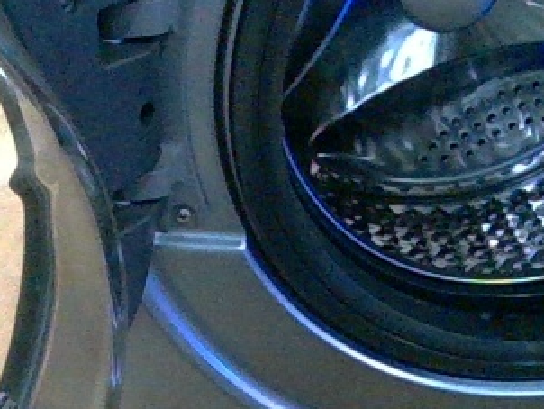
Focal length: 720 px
<question>Give me the depth of the spot at x=173, y=278. Use cm. Roughly is fine. Format: JSON</question>
<answer>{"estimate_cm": 43}</answer>
<question>Give me the depth of the spot at x=476, y=310. Use cm. Roughly is fine. Format: JSON</question>
<answer>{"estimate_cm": 51}</answer>
<question>Give me the depth of the spot at x=271, y=118. Use cm. Roughly is fine. Format: JSON</question>
<answer>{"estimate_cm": 39}</answer>
<question>Give me the depth of the spot at x=78, y=193. Use cm. Roughly is fine. Format: JSON</question>
<answer>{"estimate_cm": 21}</answer>
<question>Give me the depth of the spot at x=480, y=139. Use cm. Roughly is fine. Format: JSON</question>
<answer>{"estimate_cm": 84}</answer>
